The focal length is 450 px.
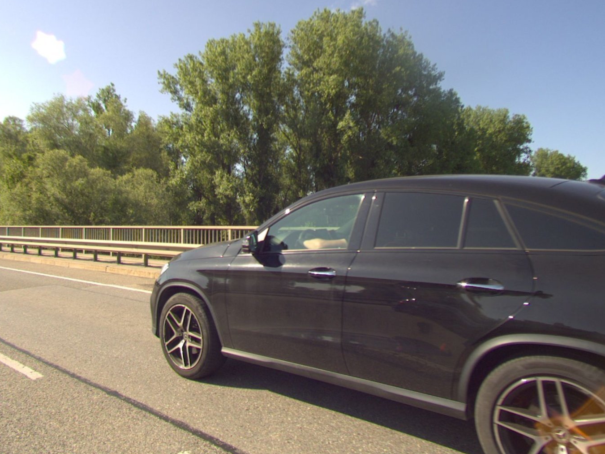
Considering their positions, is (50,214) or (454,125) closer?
(50,214)

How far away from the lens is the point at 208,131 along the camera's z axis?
60904 mm

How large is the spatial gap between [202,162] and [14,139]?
77.6ft

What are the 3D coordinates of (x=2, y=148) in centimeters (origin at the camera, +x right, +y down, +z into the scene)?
(-3668, -935, 5128)

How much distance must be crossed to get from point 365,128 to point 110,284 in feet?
199

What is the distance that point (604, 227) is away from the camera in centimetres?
240

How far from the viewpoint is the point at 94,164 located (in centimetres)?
4267

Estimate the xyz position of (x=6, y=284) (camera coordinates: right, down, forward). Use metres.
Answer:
(-7.31, 1.39, 10.43)

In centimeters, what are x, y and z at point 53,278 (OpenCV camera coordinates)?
(-662, 135, 1135)

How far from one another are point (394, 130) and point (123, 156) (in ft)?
100

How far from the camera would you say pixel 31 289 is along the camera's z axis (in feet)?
31.3

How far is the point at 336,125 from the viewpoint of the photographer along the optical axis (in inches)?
2051

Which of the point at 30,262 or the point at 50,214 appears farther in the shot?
the point at 50,214

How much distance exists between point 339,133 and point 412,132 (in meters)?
9.38

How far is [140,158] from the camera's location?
42.4 metres

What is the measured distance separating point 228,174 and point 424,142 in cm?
2862

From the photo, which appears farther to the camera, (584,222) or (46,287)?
(46,287)

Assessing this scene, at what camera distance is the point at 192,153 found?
6475cm

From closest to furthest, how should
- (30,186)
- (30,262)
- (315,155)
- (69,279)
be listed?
(69,279) → (30,262) → (30,186) → (315,155)

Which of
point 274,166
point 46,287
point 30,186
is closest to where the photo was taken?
point 46,287

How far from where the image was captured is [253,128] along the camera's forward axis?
5883 cm

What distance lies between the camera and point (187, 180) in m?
64.4

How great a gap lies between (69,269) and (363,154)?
4749 cm
